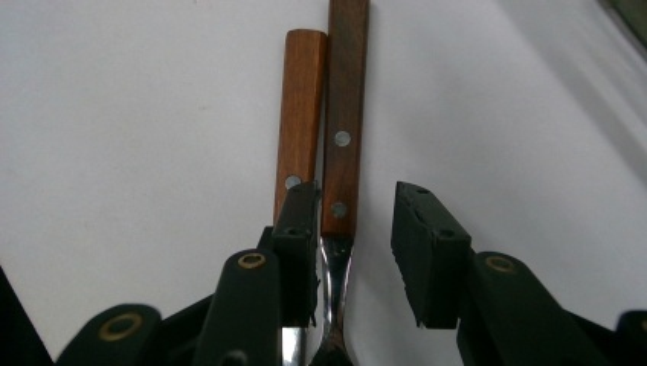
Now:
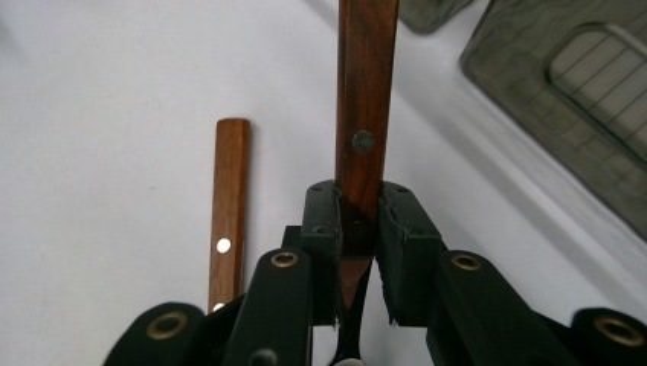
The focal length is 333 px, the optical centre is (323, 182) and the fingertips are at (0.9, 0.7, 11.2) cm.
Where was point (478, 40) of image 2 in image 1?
out of view
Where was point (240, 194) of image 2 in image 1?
[314, 125]
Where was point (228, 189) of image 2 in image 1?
[300, 117]
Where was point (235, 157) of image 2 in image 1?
[310, 79]
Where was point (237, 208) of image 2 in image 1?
[310, 141]
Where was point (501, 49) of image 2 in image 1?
out of view
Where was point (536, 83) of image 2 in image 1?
out of view
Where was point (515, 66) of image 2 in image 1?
out of view
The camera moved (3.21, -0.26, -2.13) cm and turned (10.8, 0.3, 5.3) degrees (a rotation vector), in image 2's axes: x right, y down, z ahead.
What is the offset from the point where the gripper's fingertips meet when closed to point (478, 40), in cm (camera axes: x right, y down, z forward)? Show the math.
Match in image 1: out of view, so can't triangulate
Estimated depth ~ 14.4 cm
Right of the camera = (x - centre x) * depth / focal length = (478 - 323) * 14.4 / 333 = 6.7 cm
Down from the camera = (y - centre y) * depth / focal length = (40 - 182) * 14.4 / 333 = -6.1 cm
Offset = (right, down, depth) - fingertips = (6.7, -6.1, 14.4) - (0.9, 0.7, 11.2) = (5.8, -6.8, 3.2) cm
Between the fingers? no
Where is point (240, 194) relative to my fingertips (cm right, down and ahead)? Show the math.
Match in image 1: (314, 125)
Lens distortion: small
With the camera's turn undone = (314, 125) rotated by (-10.8, -0.3, -5.3) degrees = (310, 189)
Disparity in x = 310 - 240 = 70 px
Pixels from centre = 310 - 323 = -13 px
Depth = (focal length * move right - pixels from centre * move ahead) / disparity = (333 * 3.21 - (-13) * (-2.13)) / 70 = (1068.93 - 27.69) / 70 = 1041.24 / 70 = 14.9 cm
Right of the camera = (x - centre x) * depth / focal length = (240 - 323) * 14.9 / 333 = -3.7 cm
Down from the camera = (y - centre y) * depth / focal length = (194 - 182) * 14.9 / 333 = 0.5 cm
Offset = (right, down, depth) - fingertips = (-3.7, 0.5, 14.9) - (0.9, 0.7, 11.2) = (-4.6, -0.2, 3.7) cm
Between the fingers? no
